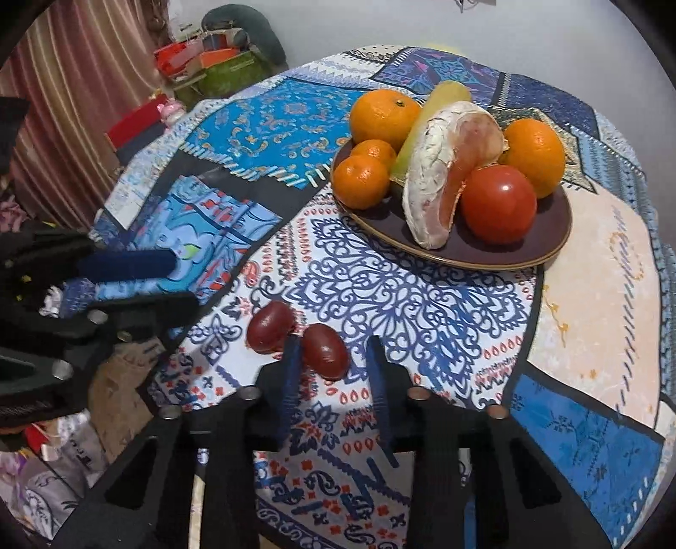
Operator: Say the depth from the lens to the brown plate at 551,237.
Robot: Around 127 mm.
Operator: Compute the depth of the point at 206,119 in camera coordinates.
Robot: It's 266 mm away.
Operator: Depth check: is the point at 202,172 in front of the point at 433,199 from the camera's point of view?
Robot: Nope
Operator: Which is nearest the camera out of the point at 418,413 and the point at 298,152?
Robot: The point at 418,413, I think.
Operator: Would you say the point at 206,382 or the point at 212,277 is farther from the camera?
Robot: The more distant is the point at 212,277.
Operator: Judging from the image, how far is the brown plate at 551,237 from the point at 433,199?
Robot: It's about 91 mm.
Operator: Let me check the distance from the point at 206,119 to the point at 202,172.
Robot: ~104 mm
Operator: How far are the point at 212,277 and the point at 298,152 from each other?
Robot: Best guess: 133 mm.
